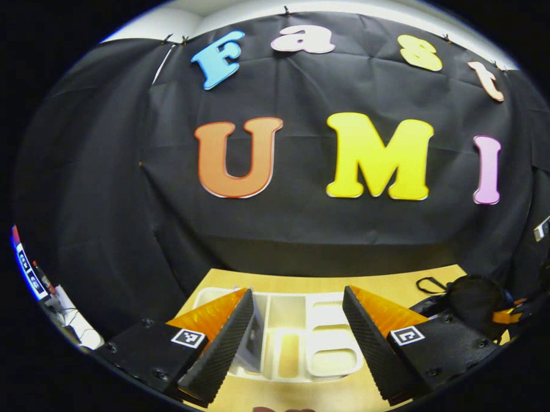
- Could you estimate how far pixel (172, 269) is from the camera?
- Maybe 706 millimeters.
- Measure pixel (204, 273) to pixel (307, 280), straight line.
- The distance is about 421 millimeters.
- Quick one: pixel (337, 322) or pixel (267, 214), which is farther out from the camera?
- I'd go with pixel (267, 214).
- Estimate how far pixel (172, 269) lies from pixel (217, 98) in the physical scene.
- approx 762 millimeters
- Checking: how far is pixel (204, 273) from my camera right now?
- The depth is 712 millimeters.
- Guess how far pixel (217, 98) is from the lens.
- It's 487 millimeters away.
- distance camera pixel (277, 100)
- I'd say 465 millimeters.
